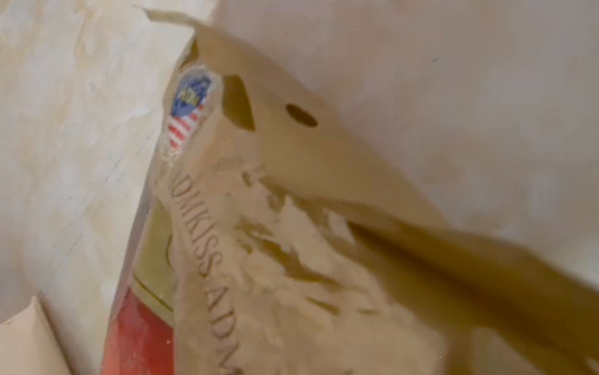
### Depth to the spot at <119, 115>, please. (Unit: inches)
9.9 inches

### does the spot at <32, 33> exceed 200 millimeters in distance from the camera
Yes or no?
Yes

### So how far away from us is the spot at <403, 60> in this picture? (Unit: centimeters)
16.2 centimeters

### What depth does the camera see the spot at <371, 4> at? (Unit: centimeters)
16.7 centimeters

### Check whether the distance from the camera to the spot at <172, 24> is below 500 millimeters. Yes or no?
Yes

